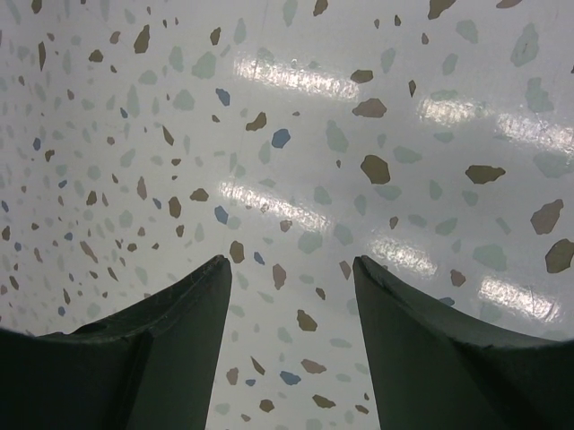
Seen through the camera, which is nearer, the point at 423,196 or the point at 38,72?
the point at 423,196

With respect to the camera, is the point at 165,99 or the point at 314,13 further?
the point at 165,99

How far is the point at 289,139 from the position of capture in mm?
247

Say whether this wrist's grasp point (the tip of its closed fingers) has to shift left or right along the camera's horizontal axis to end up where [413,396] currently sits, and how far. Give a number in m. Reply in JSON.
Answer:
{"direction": "right", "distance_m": 0.028}

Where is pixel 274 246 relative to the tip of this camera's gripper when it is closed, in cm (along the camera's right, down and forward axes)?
(-1.3, 0.2, 12.1)

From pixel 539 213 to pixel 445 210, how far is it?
0.159 feet

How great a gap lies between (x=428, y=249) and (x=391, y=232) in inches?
0.98

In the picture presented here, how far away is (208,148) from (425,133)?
0.161 meters

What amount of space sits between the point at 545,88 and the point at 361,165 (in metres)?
0.104

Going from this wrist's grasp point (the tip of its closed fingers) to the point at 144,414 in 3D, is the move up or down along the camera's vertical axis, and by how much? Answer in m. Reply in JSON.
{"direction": "down", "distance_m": 0.021}

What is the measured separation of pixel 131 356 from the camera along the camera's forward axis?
60 mm

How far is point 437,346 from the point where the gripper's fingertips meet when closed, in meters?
0.090

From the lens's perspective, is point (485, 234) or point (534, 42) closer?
point (534, 42)

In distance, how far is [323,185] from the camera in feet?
0.799

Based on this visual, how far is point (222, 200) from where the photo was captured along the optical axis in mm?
282

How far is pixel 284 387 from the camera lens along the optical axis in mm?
295

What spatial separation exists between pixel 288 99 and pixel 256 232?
0.331 feet

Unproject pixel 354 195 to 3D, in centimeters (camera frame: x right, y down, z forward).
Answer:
(4.0, -1.7, 23.6)

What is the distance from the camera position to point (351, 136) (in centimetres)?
22.8

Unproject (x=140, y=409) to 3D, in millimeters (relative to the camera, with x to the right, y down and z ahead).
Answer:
(-30, 36, 67)

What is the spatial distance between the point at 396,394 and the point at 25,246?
0.487m

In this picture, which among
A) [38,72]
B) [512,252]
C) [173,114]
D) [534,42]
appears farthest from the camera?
[38,72]

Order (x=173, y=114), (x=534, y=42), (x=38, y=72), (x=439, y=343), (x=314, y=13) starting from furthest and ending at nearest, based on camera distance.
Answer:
(x=38, y=72) → (x=173, y=114) → (x=314, y=13) → (x=534, y=42) → (x=439, y=343)

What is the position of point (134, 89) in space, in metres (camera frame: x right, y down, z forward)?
(-0.137, -0.112, 0.299)

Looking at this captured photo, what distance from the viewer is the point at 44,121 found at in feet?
1.182

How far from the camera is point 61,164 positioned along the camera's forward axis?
0.363 m

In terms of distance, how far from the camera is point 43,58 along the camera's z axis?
0.341m
